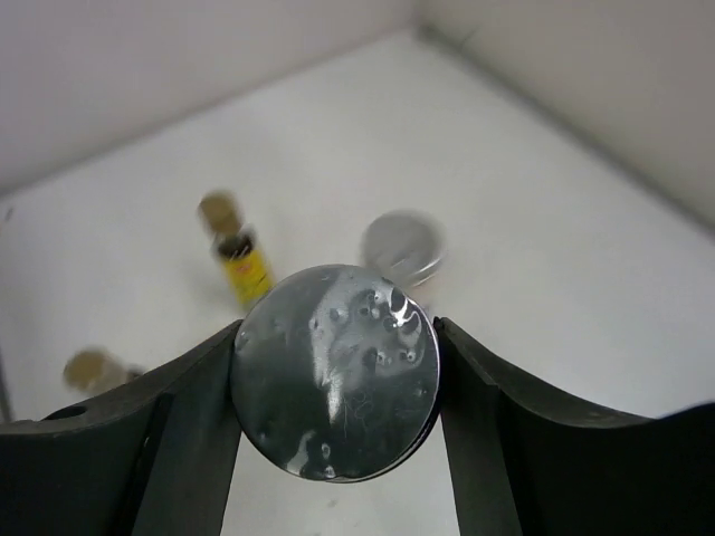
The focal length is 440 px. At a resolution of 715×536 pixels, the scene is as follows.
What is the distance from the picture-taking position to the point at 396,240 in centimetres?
30.7

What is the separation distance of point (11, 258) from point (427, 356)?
556 mm

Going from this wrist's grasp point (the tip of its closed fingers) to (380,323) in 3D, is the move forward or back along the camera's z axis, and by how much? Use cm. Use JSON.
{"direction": "back", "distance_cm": 2.7}

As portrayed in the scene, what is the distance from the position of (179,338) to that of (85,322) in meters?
0.104

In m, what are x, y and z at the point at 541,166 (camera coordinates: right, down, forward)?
(0.222, -0.128, 0.537)

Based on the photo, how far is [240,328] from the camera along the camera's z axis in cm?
12.7

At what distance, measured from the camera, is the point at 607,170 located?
533mm

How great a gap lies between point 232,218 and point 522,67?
481 millimetres

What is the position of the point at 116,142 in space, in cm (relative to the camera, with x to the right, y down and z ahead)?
(-33.0, -17.5, 59.4)

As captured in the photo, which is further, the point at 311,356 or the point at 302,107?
the point at 302,107

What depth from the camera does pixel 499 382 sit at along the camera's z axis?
89 mm

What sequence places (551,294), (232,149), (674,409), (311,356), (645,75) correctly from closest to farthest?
1. (311,356)
2. (674,409)
3. (551,294)
4. (645,75)
5. (232,149)

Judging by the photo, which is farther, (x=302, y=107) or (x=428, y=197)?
(x=302, y=107)

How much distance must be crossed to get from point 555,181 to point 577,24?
0.184 meters

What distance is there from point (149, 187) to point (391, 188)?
0.299 meters

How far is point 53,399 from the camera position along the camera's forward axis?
1.328ft

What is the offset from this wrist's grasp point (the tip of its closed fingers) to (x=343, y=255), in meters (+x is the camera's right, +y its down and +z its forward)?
(-0.012, -0.037, 0.329)

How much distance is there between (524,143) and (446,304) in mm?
259

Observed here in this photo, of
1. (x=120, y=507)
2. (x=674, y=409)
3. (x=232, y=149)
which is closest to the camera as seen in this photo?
(x=120, y=507)

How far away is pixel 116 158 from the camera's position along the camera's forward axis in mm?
574

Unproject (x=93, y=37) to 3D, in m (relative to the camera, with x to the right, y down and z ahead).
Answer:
(-0.306, -0.269, 0.501)

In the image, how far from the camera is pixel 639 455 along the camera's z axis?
44mm

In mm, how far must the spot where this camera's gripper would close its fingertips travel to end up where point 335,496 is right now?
262

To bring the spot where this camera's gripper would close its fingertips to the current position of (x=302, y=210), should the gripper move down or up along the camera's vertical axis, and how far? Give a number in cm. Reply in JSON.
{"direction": "up", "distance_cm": 9.0}

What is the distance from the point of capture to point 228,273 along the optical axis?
1.247ft

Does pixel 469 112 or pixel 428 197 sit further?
pixel 469 112

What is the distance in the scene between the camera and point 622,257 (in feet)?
1.525
